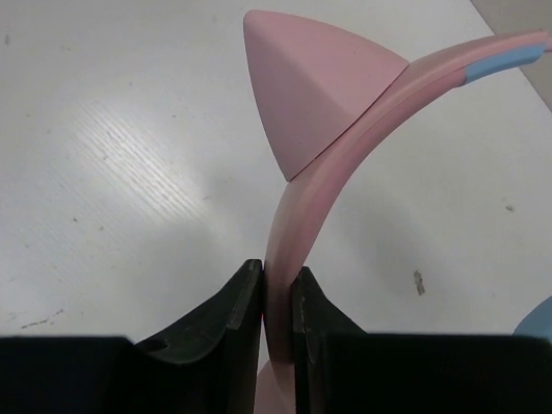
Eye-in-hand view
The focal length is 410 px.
Is it the surface at (181,330) or the surface at (508,314) that's farther from the camera?

The surface at (508,314).

How far into the scene is the surface at (225,267), counting from the camera?

Its depth is about 44.6 cm.

what is distance of the surface at (23,332) to the camera

The camera is 40.1 cm from the surface at (23,332).

Depth estimate for the surface at (220,6), please.

It's 45.8 cm away.

How far off is the surface at (218,335) from whoever took this picture?

Looks like 8.3 cm.

Quick one: depth of the surface at (153,154)?

The camera is 43.6 cm from the surface at (153,154).

